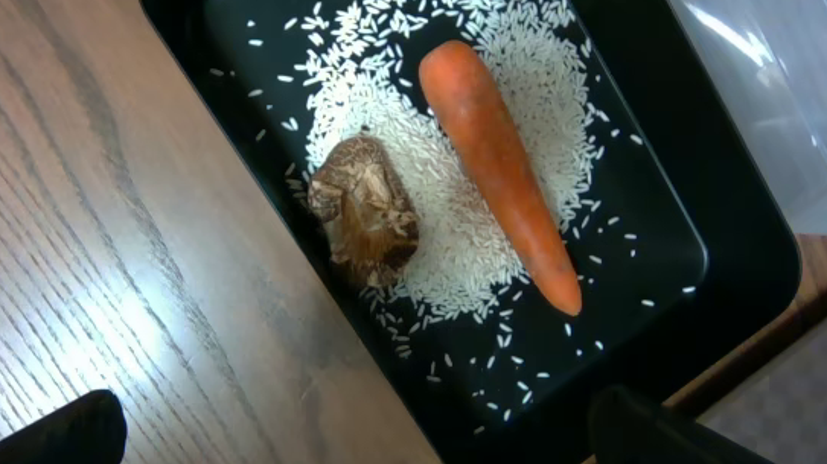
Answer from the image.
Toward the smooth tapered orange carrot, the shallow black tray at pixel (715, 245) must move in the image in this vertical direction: up.
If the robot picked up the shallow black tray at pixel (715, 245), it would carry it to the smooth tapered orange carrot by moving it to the left in the frame.
